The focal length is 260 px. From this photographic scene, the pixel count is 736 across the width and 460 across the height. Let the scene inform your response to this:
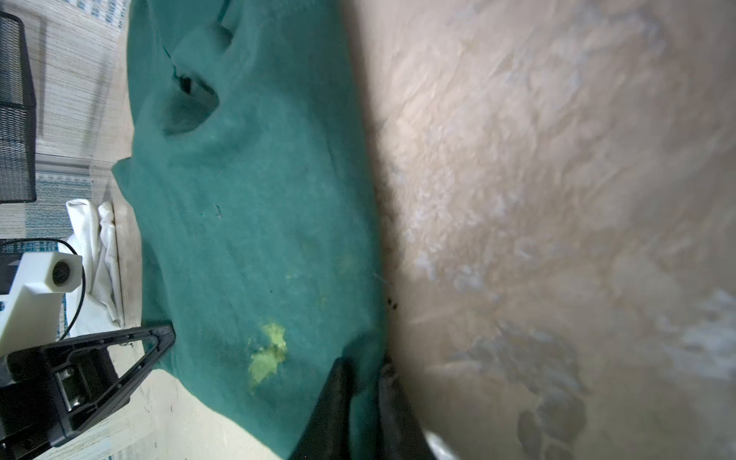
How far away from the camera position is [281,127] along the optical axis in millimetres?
95

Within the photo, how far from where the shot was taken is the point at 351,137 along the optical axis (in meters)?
0.093

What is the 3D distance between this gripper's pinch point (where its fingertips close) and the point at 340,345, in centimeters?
1.2

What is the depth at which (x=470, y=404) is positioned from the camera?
7.9cm

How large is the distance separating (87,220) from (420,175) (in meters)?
0.562

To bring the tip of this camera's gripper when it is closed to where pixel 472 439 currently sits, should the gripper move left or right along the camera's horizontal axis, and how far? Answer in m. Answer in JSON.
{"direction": "right", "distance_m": 0.035}

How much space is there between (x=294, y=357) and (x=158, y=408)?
0.313m

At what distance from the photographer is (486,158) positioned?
2.92 inches

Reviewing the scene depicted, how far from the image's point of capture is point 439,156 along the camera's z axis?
0.082 m

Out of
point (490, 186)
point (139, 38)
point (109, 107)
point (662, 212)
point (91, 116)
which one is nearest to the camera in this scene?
point (662, 212)

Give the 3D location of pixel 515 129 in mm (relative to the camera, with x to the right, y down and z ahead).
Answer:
(41, -25, 69)

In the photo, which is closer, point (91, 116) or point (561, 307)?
point (561, 307)

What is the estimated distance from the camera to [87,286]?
387 mm

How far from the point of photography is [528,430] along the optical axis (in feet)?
0.228

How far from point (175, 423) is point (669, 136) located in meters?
0.384

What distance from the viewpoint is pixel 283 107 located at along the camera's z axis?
93 mm

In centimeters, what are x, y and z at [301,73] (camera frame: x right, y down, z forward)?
(-2.2, -5.1, 9.1)

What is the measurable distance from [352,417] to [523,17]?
11.8 cm

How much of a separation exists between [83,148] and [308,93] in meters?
0.818

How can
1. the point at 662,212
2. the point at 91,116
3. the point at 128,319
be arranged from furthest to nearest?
the point at 91,116, the point at 128,319, the point at 662,212

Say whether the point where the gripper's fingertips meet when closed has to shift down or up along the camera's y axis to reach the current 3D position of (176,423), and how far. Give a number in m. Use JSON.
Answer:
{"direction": "down", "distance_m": 0.131}

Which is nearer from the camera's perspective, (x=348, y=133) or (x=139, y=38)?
(x=348, y=133)

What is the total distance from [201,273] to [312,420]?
0.398 ft

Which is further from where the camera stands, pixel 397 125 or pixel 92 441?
pixel 92 441

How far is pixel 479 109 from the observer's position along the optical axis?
0.075m

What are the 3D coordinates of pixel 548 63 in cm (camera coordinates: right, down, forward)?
(4.7, -3.8, 6.5)

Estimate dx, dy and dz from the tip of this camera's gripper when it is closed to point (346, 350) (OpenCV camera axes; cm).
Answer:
(-0.5, -0.7, 0.2)
